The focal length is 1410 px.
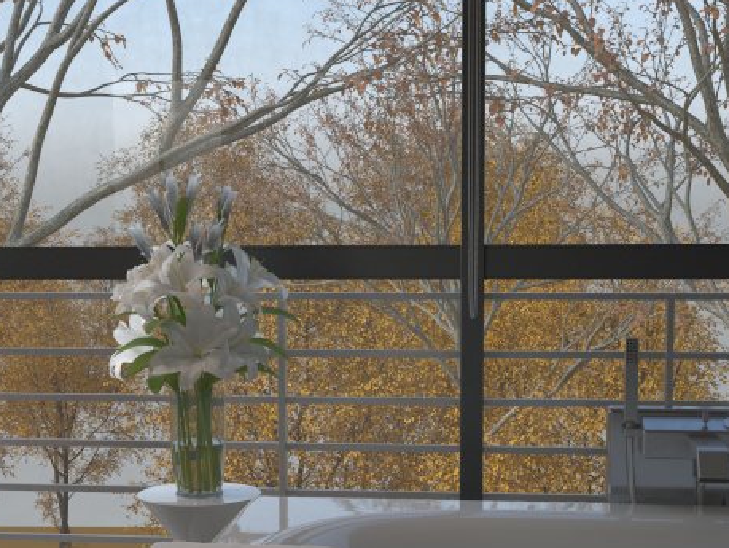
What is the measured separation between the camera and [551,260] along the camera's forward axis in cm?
379

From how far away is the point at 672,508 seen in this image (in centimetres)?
314

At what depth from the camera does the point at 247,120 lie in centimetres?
1521

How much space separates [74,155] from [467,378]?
2.82m

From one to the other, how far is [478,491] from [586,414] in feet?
104

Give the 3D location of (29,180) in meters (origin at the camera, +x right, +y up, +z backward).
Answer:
(-3.96, 1.10, -16.67)

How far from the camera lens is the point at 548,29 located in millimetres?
5680

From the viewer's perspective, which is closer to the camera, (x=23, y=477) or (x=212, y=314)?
(x=212, y=314)

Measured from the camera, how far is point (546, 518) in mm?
3082

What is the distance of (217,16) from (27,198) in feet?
35.9

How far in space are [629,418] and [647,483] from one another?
0.16 meters

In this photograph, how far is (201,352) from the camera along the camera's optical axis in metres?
3.26

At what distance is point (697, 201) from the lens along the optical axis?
5.42 m

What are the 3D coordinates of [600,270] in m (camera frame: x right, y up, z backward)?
(0.63, 0.01, -3.78)

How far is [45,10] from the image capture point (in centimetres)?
621

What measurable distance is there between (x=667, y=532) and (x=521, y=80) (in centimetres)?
1481

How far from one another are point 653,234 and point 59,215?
7.80 meters

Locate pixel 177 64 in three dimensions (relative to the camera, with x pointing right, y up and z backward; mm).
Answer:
(-2035, 2263, -15461)

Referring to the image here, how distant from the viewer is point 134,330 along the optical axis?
136 inches
